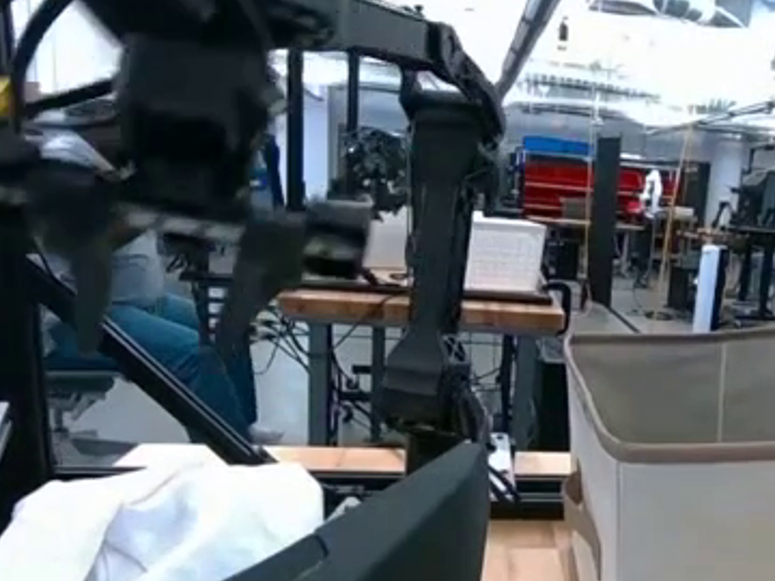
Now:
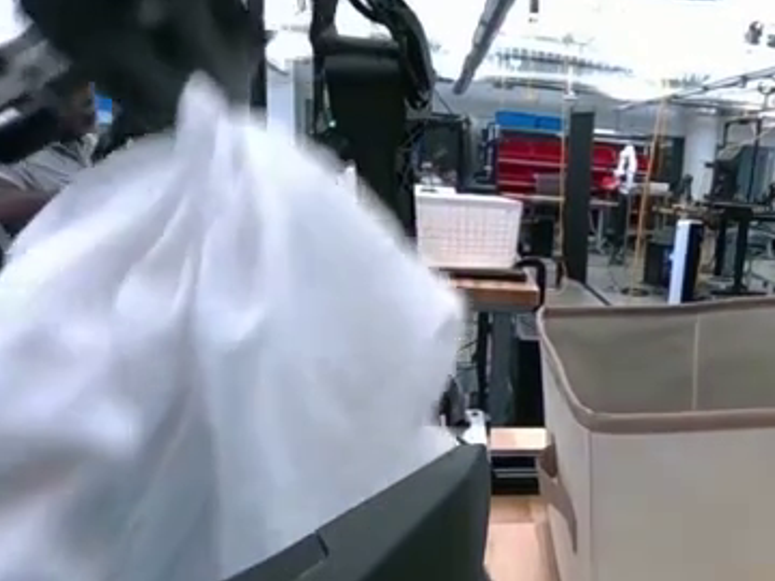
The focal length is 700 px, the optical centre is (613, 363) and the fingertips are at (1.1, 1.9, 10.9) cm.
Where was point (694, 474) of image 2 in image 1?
[721, 506]
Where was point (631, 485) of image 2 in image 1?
[659, 517]
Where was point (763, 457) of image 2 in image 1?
out of view
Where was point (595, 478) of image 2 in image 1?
[622, 509]
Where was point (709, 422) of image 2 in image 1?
[736, 454]
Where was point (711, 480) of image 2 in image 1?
[738, 513]
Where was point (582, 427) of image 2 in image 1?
[609, 455]
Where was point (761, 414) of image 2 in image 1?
out of view
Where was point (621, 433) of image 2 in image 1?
[648, 463]
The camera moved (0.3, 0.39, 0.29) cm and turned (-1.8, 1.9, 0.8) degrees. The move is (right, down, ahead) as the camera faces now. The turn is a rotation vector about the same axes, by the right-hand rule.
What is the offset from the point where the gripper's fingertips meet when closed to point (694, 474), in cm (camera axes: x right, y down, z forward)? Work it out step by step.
Same point in image 1: (721, 506)
Lens distortion: small
With the camera's turn undone = (721, 506) rotated by (1.8, -1.9, -0.8) degrees = (699, 481)
Disparity in y = 481 − 474 = 7 px, too small to triangulate
Estimated depth ≈ 36.8 cm
Right of the camera = (x − centre x) × depth / focal length = (694 − 613) × 36.8 / 700 = 4.3 cm
Down from the camera = (y − centre y) × depth / focal length = (474 − 363) × 36.8 / 700 = 5.8 cm
Offset = (right, down, depth) − fingertips = (4.3, 5.8, 36.8) − (1.1, 1.9, 10.9) = (3.2, 3.9, 25.9) cm
Would the fingertips close on that exact spot? no
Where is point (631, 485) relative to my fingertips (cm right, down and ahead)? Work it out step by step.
Same point in image 1: (659, 517)
Lens distortion: small
With the camera's turn undone = (659, 517) rotated by (1.8, -1.9, -0.8) degrees = (637, 493)
Disparity in y = 493 − 485 = 8 px, too small to triangulate
Estimated depth ≈ 36.8 cm
Right of the camera = (x − centre x) × depth / focal length = (631 − 613) × 36.8 / 700 = 0.9 cm
Down from the camera = (y − centre y) × depth / focal length = (485 − 363) × 36.8 / 700 = 6.4 cm
Offset = (right, down, depth) − fingertips = (0.9, 6.4, 36.8) − (1.1, 1.9, 10.9) = (-0.2, 4.5, 25.9) cm
Would the fingertips close on that exact spot? no
